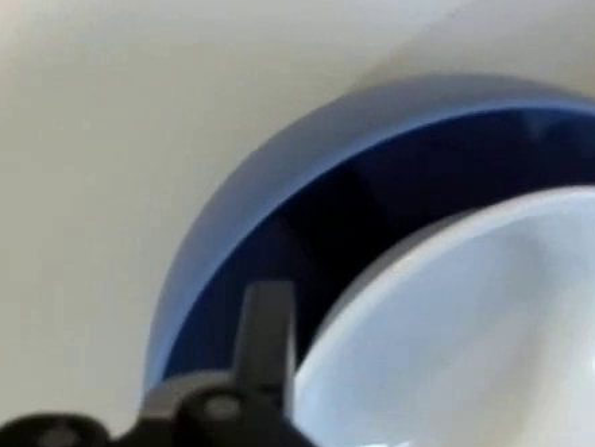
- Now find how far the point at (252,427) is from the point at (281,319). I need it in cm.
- 3 cm
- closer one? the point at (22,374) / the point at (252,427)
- the point at (252,427)
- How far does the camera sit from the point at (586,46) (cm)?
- 30 cm
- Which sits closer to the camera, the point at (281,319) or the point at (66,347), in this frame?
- the point at (281,319)
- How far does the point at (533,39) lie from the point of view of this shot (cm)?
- 29 cm
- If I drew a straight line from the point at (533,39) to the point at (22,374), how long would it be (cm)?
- 18 cm
